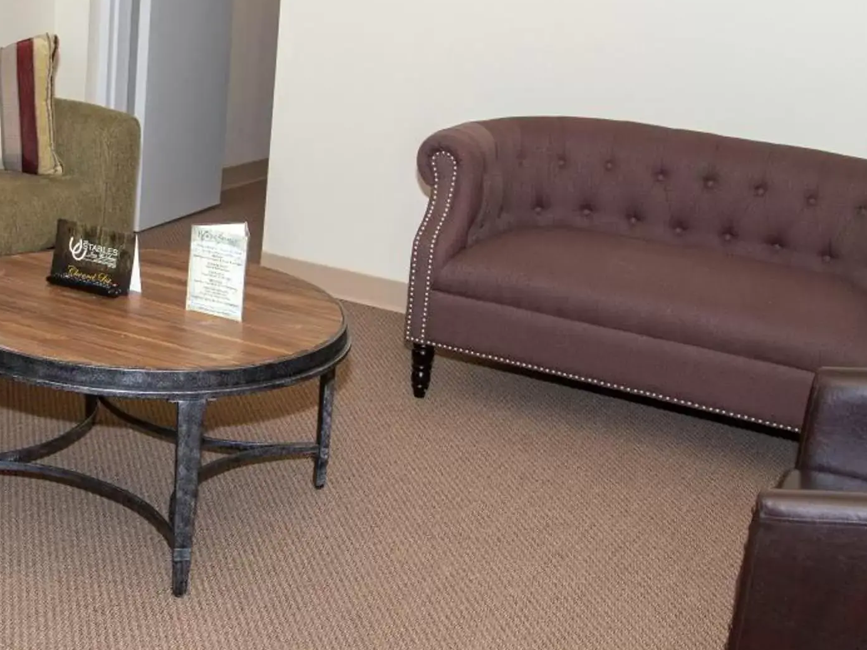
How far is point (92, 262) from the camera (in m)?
3.158
